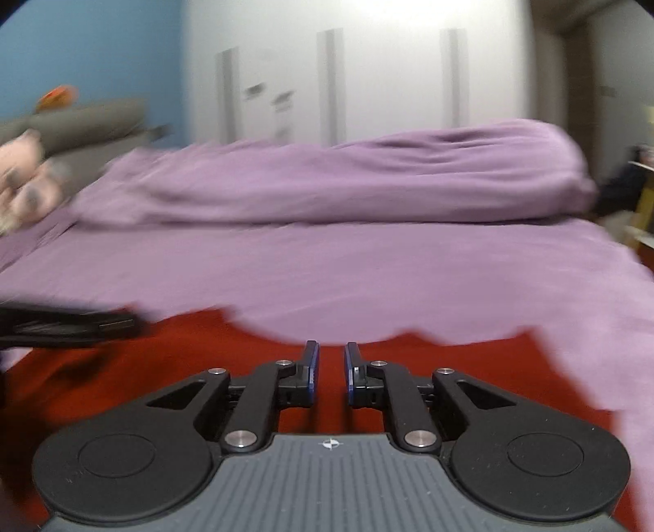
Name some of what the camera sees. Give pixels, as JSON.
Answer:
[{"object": "stuffed toy", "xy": [25, 176]}]

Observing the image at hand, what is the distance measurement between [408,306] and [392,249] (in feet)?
0.50

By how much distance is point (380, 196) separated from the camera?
0.56m

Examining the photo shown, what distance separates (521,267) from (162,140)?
2232 millimetres

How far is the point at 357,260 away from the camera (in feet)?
1.40

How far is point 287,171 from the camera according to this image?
712 millimetres

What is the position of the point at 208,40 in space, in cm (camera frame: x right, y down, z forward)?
(-94.0, -182.9, 163.8)

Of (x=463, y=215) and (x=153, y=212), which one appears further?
(x=153, y=212)

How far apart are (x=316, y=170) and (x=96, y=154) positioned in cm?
120.0

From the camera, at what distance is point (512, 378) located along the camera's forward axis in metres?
0.18

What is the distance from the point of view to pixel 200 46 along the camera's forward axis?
5.481ft

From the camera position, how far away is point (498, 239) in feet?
1.55

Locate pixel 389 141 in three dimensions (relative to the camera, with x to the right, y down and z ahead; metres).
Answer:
(0.155, -0.384, 0.769)

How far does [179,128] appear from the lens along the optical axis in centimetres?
186.6

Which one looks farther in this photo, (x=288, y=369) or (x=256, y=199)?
(x=256, y=199)

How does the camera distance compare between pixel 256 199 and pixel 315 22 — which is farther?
pixel 315 22

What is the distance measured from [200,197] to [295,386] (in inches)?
26.07

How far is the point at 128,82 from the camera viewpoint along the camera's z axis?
1362 millimetres
